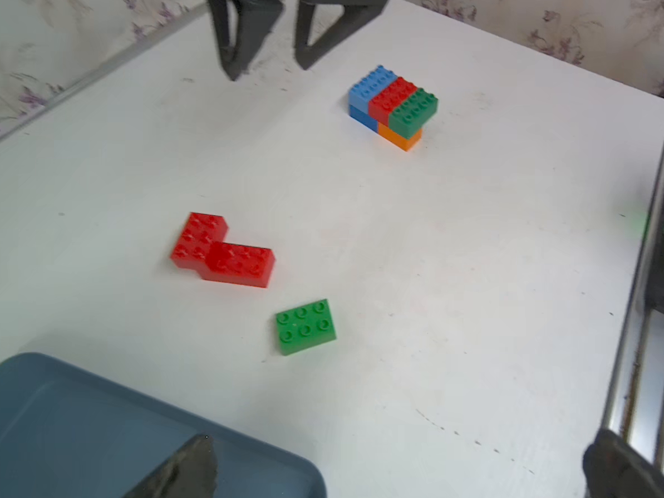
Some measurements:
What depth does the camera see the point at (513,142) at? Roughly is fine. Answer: 45 centimetres
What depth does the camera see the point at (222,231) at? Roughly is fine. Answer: 39 centimetres
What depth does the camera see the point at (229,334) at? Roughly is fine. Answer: 37 centimetres
